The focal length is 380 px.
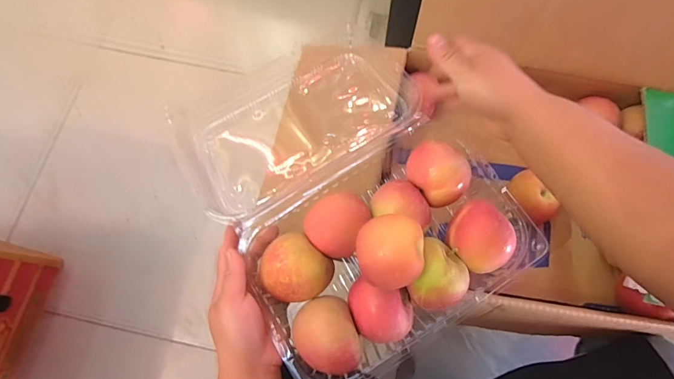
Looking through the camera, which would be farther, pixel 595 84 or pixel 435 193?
pixel 595 84

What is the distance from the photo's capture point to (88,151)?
2.660 ft

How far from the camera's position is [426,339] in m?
0.713

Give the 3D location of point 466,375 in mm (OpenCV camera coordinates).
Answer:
(249, 356, 695)

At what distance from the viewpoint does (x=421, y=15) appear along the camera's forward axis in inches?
18.12

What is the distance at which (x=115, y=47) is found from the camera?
2.865ft

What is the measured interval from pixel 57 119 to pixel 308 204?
0.726 metres

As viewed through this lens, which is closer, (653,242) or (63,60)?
(653,242)

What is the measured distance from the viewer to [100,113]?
0.831m

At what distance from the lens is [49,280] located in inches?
28.31

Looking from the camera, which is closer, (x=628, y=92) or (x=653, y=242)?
(x=653, y=242)

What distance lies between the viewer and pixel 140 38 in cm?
88.2

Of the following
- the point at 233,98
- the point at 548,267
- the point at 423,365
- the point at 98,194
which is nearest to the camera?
the point at 548,267

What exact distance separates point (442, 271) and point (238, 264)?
0.188 m

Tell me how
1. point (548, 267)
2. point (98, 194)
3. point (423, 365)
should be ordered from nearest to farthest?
point (548, 267), point (423, 365), point (98, 194)

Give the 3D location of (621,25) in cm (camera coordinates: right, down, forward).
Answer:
(35.6, -20.4, 46.2)

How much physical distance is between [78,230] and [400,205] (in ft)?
2.309

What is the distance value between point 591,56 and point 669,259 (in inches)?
13.46

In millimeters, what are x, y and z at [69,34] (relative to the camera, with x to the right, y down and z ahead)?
(-584, -337, 867)

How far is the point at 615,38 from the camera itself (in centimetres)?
47.0

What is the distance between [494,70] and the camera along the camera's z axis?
1.028 feet

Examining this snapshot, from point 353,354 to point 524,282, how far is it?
271mm

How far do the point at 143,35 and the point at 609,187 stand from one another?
0.951 meters
